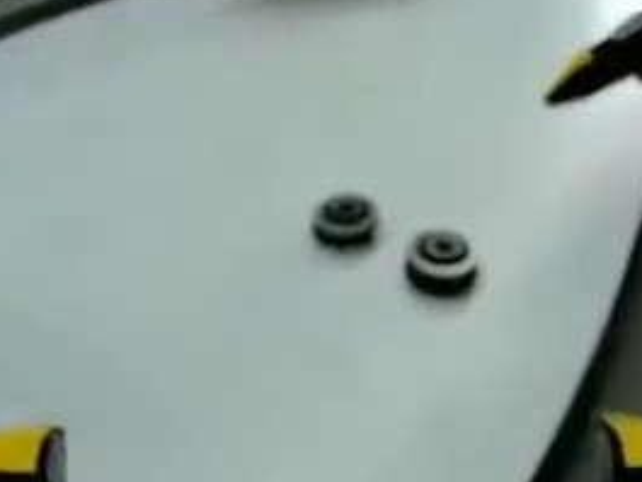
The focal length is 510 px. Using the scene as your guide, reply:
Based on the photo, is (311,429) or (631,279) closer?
(311,429)

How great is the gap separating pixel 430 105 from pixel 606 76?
0.698 feet

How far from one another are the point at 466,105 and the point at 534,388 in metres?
0.326

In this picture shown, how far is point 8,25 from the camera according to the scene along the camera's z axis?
6.746 ft

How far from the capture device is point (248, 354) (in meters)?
0.262

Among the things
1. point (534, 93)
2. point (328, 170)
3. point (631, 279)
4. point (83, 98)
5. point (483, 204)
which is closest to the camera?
point (631, 279)

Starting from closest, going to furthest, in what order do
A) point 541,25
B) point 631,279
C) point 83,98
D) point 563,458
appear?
1. point 563,458
2. point 631,279
3. point 83,98
4. point 541,25

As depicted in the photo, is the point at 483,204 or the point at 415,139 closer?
the point at 483,204

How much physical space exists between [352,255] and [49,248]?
0.711 ft

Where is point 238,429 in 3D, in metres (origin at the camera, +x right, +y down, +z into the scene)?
(-0.038, 0.089, 0.227)

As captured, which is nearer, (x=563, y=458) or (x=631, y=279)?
(x=563, y=458)

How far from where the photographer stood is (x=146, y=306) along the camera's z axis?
0.291 m

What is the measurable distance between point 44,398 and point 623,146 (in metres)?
0.482

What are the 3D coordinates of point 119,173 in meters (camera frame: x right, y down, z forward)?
(-0.172, -0.056, 0.415)

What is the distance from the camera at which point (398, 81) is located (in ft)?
1.750

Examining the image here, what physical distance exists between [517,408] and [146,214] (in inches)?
11.02

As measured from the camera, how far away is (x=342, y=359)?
25.7 centimetres

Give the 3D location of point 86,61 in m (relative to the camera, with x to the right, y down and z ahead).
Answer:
(-0.357, -0.264, 0.687)

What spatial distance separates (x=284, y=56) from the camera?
62.2 centimetres

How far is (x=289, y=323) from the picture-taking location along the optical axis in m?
0.278

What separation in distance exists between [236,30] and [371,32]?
0.691ft

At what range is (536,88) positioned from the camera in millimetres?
510

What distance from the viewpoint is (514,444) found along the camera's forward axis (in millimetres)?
210
